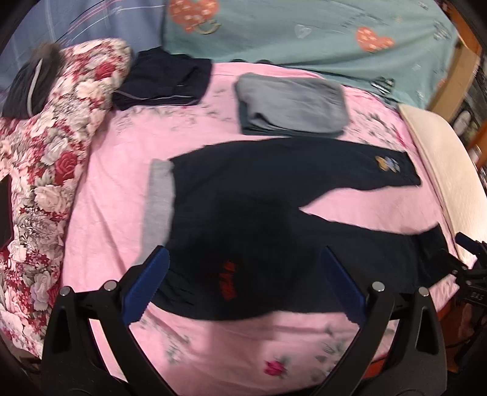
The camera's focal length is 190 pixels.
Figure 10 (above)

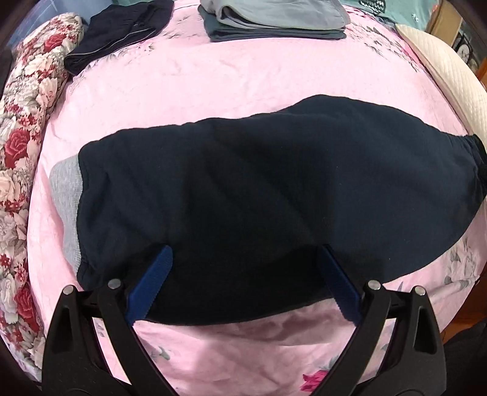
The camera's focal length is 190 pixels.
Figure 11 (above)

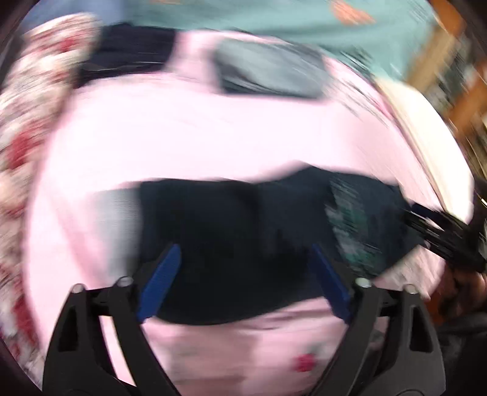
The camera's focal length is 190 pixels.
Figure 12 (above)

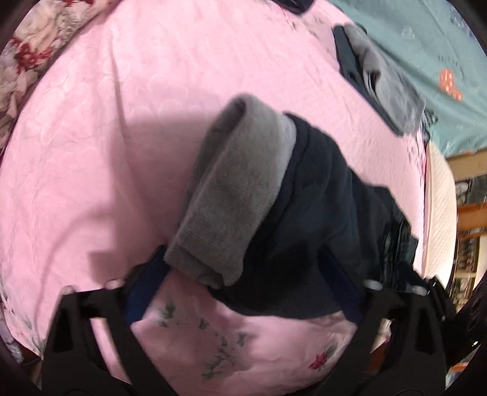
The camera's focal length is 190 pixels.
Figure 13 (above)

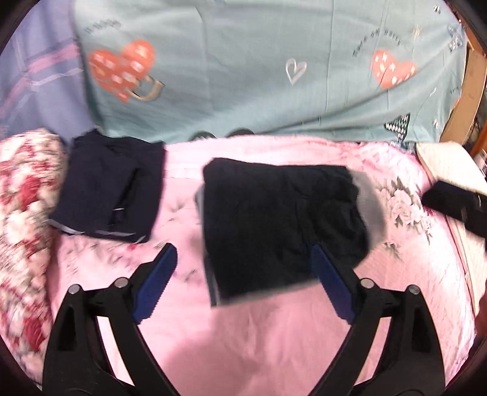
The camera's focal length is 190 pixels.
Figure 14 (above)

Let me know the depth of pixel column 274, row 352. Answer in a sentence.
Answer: The range from the camera to pixel column 274, row 352 is 18.5 centimeters.
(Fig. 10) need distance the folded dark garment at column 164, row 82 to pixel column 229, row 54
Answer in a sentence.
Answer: In the real scene, the folded dark garment at column 164, row 82 and pixel column 229, row 54 are separated by 25.7 centimeters, point to point.
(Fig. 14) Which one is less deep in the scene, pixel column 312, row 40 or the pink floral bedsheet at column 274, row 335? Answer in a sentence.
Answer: Out of pixel column 312, row 40 and the pink floral bedsheet at column 274, row 335, closest to the camera is the pink floral bedsheet at column 274, row 335.
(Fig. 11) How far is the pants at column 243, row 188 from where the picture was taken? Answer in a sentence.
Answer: The pants at column 243, row 188 have a depth from the camera of 11.3 centimeters.
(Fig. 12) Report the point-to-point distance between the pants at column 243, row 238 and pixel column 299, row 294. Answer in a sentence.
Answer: The distance separating the pants at column 243, row 238 and pixel column 299, row 294 is roughly 8.7 centimeters.
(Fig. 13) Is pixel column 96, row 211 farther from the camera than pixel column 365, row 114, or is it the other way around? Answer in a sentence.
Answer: Checking pixel column 96, row 211 against pixel column 365, row 114, the farther from the camera turns out to be pixel column 365, row 114.
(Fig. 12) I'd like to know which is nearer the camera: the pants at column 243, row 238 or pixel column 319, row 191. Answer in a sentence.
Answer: Between pixel column 319, row 191 and the pants at column 243, row 238, the nearer to the camera turns out to be the pants at column 243, row 238.
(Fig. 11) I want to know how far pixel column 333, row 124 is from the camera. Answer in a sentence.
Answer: The scene depth at pixel column 333, row 124 is 11.8 centimeters.
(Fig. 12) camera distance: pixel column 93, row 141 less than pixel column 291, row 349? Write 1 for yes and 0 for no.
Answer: 0
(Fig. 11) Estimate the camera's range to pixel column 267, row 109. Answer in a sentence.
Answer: The distance from the camera to pixel column 267, row 109 is 17.3 centimeters.
